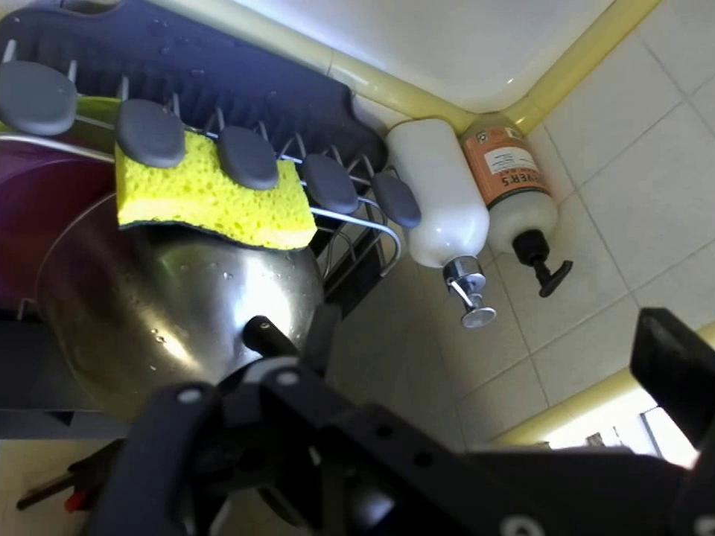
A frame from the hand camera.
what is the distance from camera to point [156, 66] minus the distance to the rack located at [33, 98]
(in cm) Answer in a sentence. The extra depth of point [156, 66] over the rack located at [33, 98] is 9.4 centimeters.
